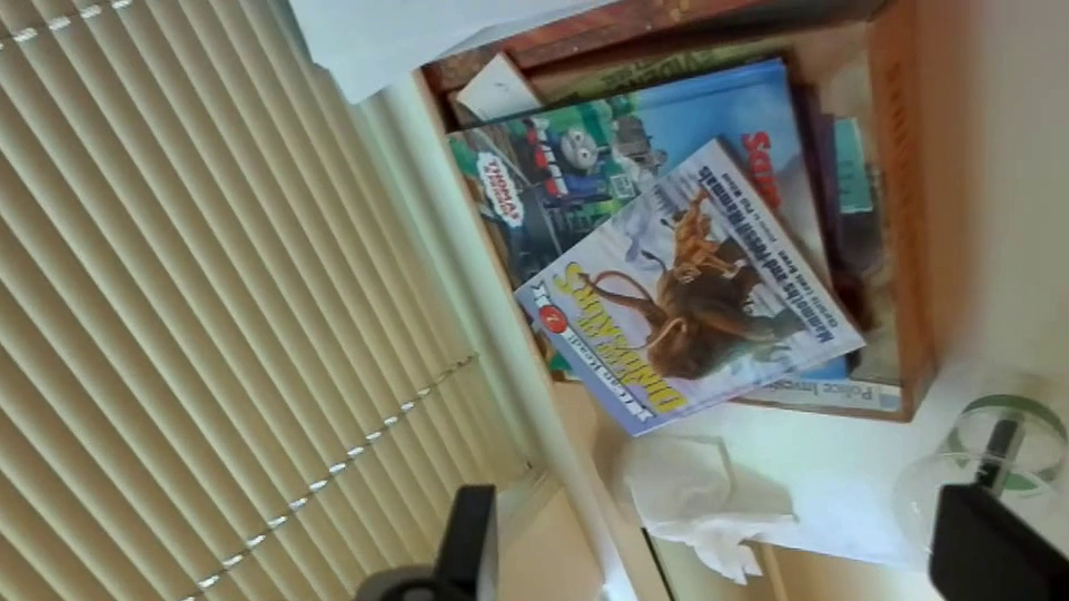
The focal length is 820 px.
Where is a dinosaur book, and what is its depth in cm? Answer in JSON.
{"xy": [686, 309], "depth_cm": 53.4}
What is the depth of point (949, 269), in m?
0.486
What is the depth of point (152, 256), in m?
0.482
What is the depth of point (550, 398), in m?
0.674
